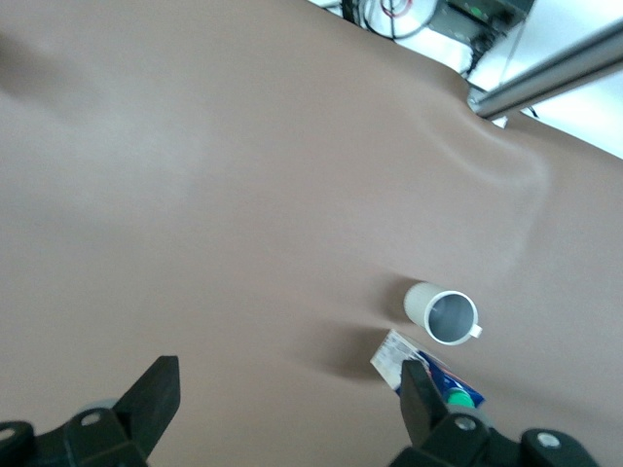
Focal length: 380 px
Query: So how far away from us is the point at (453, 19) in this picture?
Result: 61.6 centimeters
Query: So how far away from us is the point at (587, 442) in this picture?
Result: 72.4 centimeters
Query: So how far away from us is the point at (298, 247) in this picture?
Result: 63.0 centimeters
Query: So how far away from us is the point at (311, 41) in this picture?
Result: 61.4 centimeters
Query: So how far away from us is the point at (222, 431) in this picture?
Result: 63.2 centimeters
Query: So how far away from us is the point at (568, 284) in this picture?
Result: 70.0 centimeters
